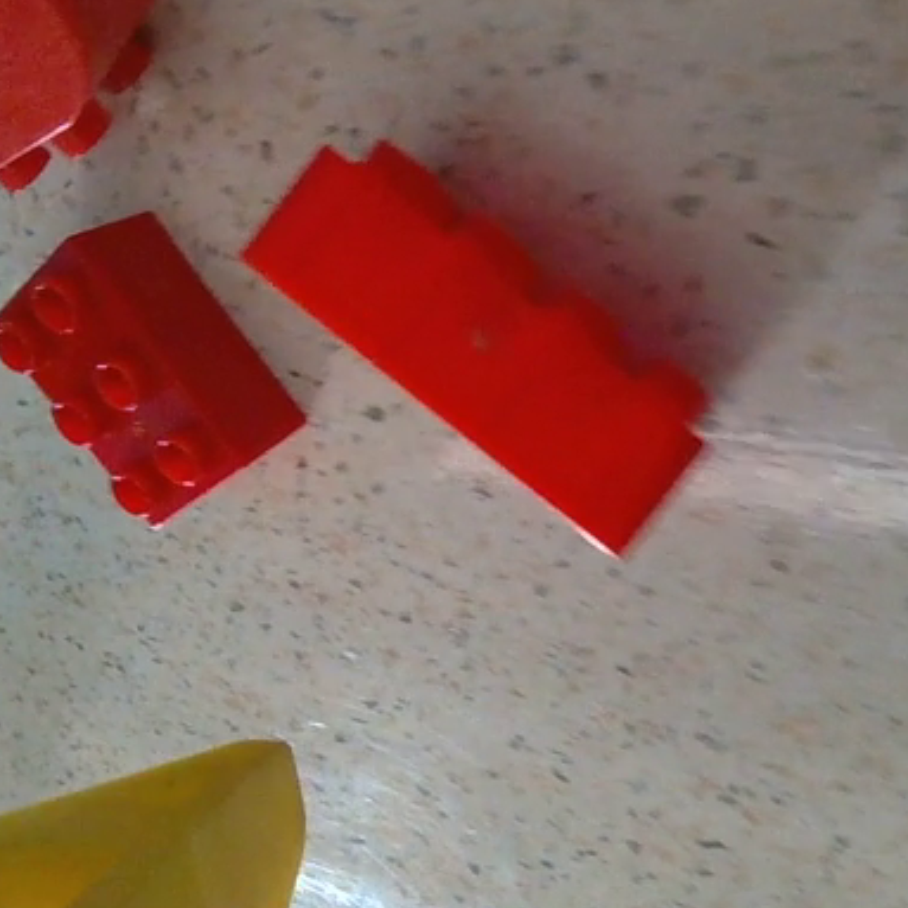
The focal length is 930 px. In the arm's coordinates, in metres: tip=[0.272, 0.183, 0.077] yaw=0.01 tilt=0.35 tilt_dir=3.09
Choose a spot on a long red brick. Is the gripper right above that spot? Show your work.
Long red brick: at (475, 349)
Where the gripper would land: (746, 487)
Offset right in the image ≈ -0.030 m
Offset up in the image ≈ 0.031 m
Image right, in the arm's axes = (cos(yaw), sin(yaw)) = (cos(0.01), sin(0.01)) = (1.000, 0.010)
Image up, in the arm's axes = (-sin(yaw), cos(yaw)) = (-0.010, 1.000)
Move = offset right · image right + offset up · image up = -0.030 · (1.000, 0.010) + 0.031 · (-0.010, 1.000) = (-0.030, 0.031) m
Goal = tip + move = (0.272, 0.183) + (-0.030, 0.031) = (0.242, 0.214) m
Distance to move = √((-0.030)² + 0.031²) = 0.043 m
Lined up (within 0.02 m)? 0.043 ≥ 0.02, so no
